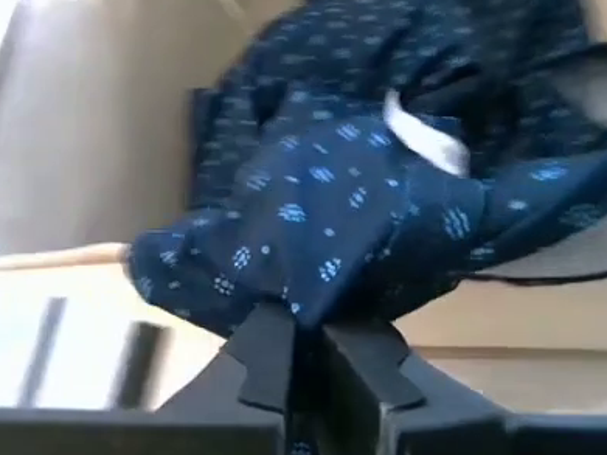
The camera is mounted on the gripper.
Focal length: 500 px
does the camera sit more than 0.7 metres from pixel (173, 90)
No
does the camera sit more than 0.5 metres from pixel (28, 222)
No
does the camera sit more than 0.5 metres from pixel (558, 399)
No
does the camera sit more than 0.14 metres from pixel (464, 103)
Yes
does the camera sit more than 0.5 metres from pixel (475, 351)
No
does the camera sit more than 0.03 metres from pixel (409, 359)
Yes
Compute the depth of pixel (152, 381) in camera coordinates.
0.352 metres
